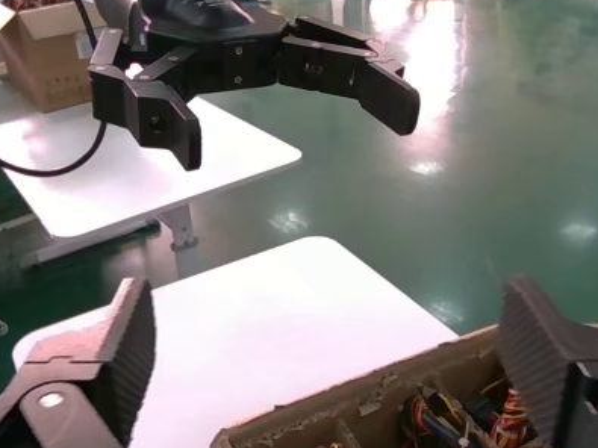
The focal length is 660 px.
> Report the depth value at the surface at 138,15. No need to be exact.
35 centimetres from the camera.
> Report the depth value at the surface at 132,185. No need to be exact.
131 centimetres from the camera.
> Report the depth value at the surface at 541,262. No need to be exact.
212 centimetres from the camera.
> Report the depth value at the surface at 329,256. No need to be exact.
108 centimetres from the camera.
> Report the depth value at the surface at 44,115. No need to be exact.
171 centimetres from the camera.
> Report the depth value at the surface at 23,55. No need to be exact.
172 centimetres from the camera.
